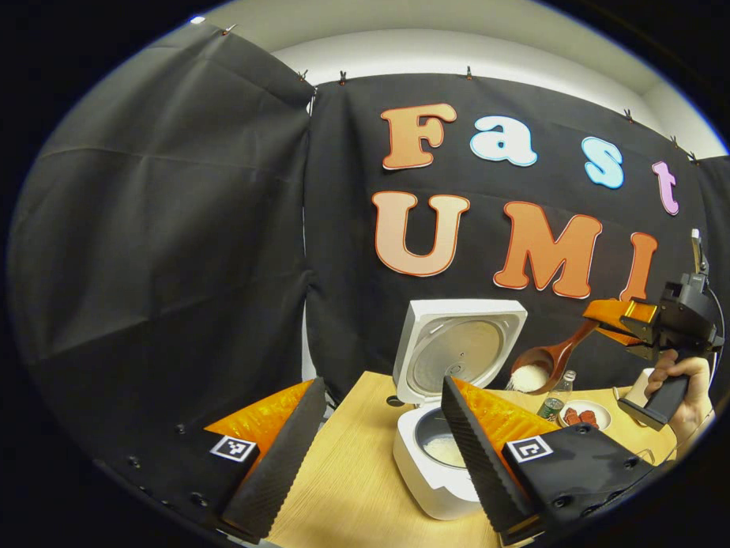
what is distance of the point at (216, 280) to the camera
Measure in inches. 22 inches
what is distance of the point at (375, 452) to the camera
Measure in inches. 17 inches
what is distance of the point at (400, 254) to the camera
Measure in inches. 30 inches
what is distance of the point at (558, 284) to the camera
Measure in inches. 24 inches
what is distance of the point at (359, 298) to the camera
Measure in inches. 36 inches
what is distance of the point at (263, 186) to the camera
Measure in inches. 27 inches
